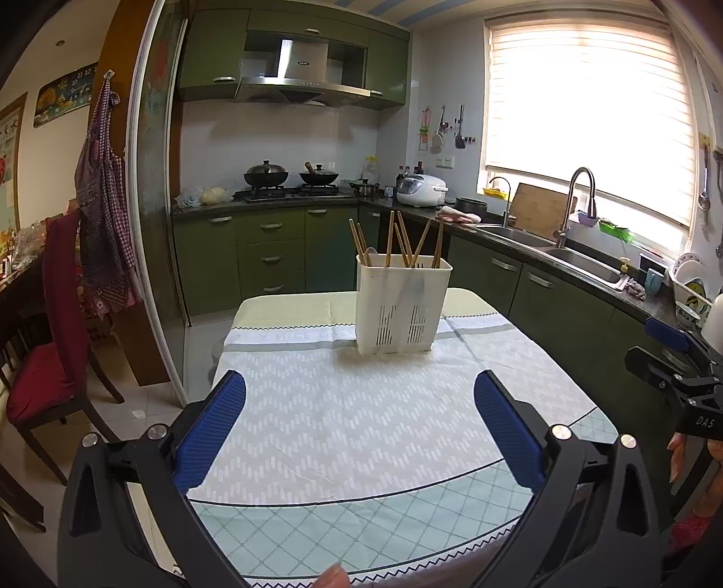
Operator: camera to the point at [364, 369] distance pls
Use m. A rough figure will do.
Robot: approximately 0.43 metres
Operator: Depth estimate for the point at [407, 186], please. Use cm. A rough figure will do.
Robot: approximately 166 centimetres
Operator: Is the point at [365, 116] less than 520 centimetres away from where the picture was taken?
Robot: yes
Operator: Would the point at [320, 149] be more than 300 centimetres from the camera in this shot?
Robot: no
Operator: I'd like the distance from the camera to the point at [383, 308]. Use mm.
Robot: approximately 425 millimetres
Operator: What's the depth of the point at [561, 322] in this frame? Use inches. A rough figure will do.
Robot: approximately 32 inches
